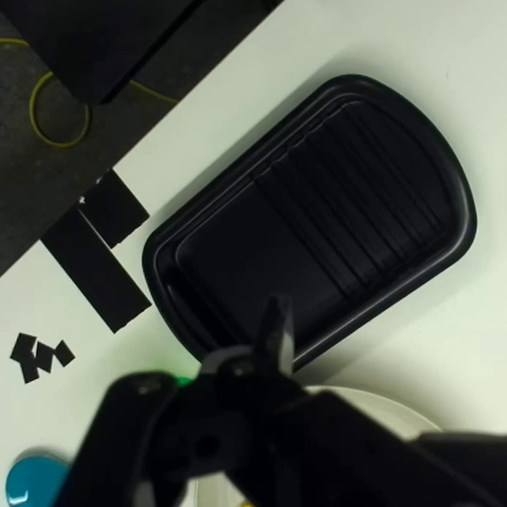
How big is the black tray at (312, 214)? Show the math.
Actual size ≈ 25.4 cm
Opposite edges: (180, 342), (439, 132)
Size in pixels = √((439 - 180)² + (342 - 132)²) = 333 px
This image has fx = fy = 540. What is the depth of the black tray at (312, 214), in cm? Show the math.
Distance from the camera = focal length · actual size / size in pixels = 540 · 25.4 / 333 = 41.2 cm
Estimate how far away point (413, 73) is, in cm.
37.8
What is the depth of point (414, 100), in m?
0.382
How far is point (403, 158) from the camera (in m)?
0.386
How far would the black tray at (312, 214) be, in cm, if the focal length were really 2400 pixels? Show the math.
Distance from the camera = focal length · actual size / size in pixels = 2400 · 25.4 / 333 = 183.1 cm
